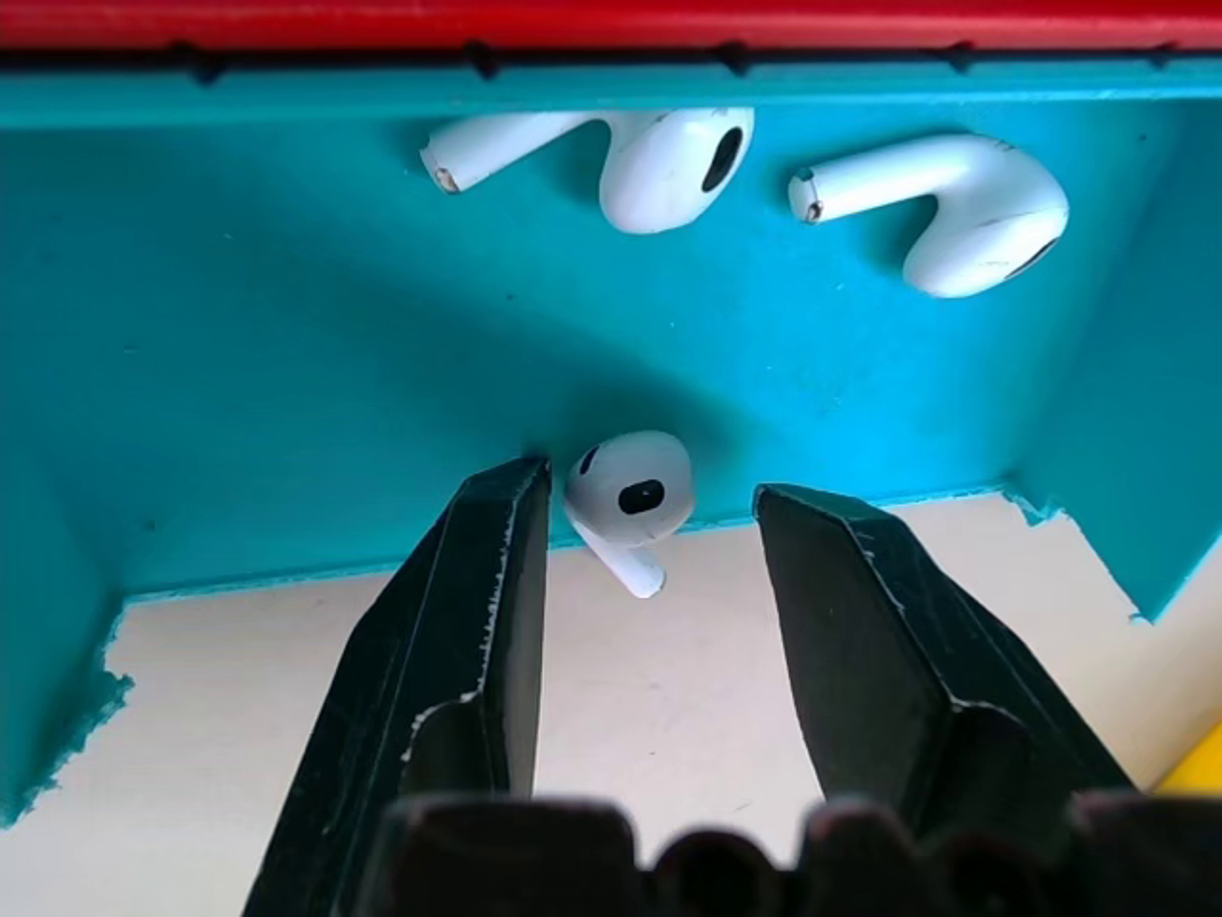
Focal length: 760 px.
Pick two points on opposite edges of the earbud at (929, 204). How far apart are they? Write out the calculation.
Physical size ~ 1.9 cm
Endpoints: (913, 142), (953, 297)
Size in pixels = sqrt((953 - 913)**2 + (297 - 142)**2) = 160 px
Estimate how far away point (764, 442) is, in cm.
10.9
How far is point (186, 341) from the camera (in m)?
0.08
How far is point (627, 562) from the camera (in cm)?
10.2
